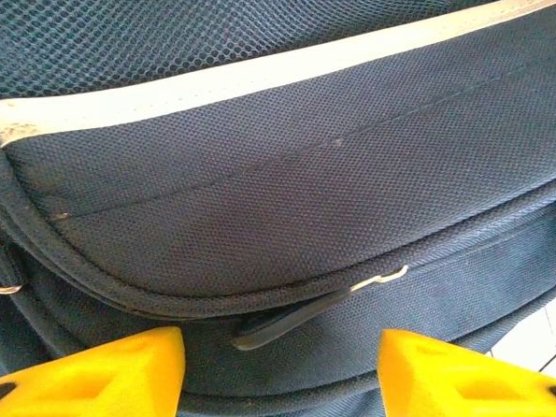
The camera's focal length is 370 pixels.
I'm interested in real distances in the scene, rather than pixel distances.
Question: Can you measure the spot at pixel x=284, y=406 to the spot at pixel x=137, y=266? Tell me briefly.
Answer: Best guess: 57mm.

Question: Say the depth of the spot at pixel x=205, y=78. Tell me briefly.
Answer: About 101mm from the camera.

Question: depth from camera for the spot at pixel x=284, y=406
Tell me briefly.
Answer: Depth: 102mm.

Question: Which of these is closer to the viewer: the spot at pixel x=137, y=266 or the spot at pixel x=386, y=96? Answer in a sentence.
Answer: It looks like the spot at pixel x=137, y=266 is nearer.

Question: the depth at the spot at pixel x=54, y=144? Tell me briefly.
Answer: 88mm from the camera.

Question: The spot at pixel x=405, y=176 — depth? Answer in a sentence.
Answer: Its depth is about 98mm.

Question: the depth at the spot at pixel x=50, y=71? Tell me briefly.
Answer: 91mm or so.

